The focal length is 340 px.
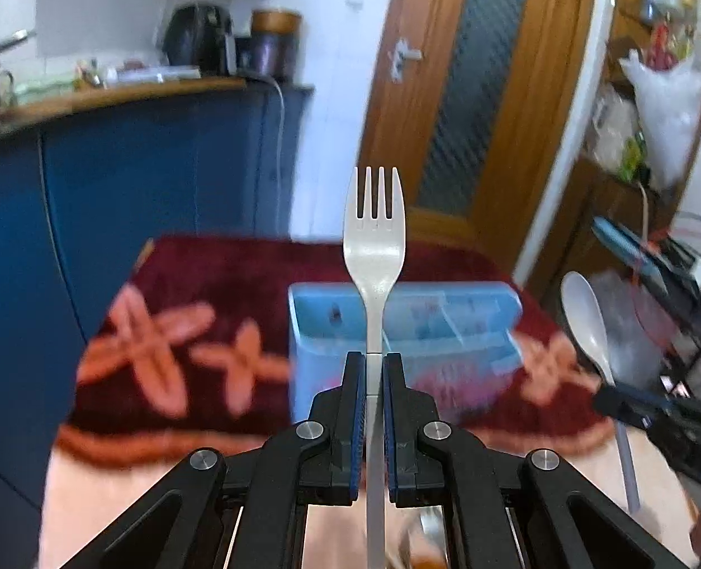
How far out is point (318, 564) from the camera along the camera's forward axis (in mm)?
167

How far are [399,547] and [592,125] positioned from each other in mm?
1440

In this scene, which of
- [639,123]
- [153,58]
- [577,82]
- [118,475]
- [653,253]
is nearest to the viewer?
[118,475]

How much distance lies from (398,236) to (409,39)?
1.357 m

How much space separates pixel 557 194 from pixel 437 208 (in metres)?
0.553

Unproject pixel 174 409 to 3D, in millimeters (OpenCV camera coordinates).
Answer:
(-148, 104, 248)

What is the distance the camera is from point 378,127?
1.313 metres

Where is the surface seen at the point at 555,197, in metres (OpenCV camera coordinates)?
(0.897, -0.381, 1.289)

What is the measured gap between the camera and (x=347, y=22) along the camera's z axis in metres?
1.175

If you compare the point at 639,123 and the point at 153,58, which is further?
the point at 153,58

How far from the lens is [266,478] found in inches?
2.49

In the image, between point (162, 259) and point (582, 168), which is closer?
point (162, 259)

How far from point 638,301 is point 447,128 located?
3.589 feet

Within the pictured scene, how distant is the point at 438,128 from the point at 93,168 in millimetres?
1244

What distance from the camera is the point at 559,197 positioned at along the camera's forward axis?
49.25 inches

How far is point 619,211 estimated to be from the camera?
67.4 centimetres

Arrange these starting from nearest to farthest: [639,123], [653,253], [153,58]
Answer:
[653,253], [639,123], [153,58]

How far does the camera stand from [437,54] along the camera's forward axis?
1114 millimetres

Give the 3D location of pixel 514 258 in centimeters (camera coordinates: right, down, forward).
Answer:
(78.8, -12.1, 153.0)

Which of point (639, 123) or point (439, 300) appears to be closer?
point (439, 300)

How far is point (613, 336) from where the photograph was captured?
1.461 ft

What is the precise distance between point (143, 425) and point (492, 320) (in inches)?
12.60

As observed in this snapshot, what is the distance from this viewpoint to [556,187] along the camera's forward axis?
1286mm
